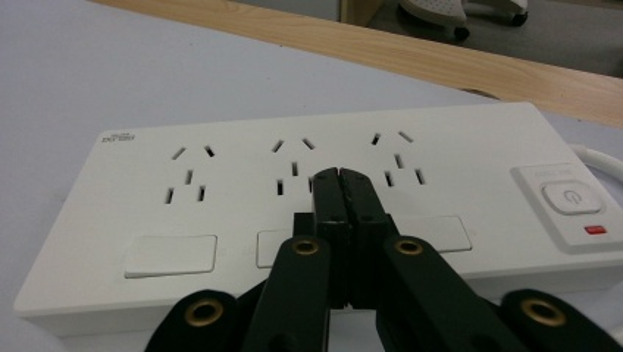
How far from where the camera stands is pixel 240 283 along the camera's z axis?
0.318ft

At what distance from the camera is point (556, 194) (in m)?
0.12

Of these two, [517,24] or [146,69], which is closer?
[146,69]

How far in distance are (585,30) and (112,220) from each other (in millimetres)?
2116

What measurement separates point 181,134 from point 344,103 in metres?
0.10

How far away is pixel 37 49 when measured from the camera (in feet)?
0.84

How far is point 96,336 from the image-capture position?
115 millimetres

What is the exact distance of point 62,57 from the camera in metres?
0.25

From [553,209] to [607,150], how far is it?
3.58 inches

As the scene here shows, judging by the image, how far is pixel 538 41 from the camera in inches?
58.04

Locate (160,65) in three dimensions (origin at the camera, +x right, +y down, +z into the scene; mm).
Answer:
(-111, -82, 235)

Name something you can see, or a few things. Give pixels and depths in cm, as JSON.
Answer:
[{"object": "switch", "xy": [566, 198], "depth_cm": 11.8}]

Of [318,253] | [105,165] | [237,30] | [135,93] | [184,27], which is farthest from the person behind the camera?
[237,30]

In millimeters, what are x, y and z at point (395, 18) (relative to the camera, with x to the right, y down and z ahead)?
(442, -819, 1652)

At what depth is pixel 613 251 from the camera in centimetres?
10.7

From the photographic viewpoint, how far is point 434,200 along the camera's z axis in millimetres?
122

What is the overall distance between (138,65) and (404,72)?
0.675ft

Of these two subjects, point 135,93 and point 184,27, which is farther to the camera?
point 184,27
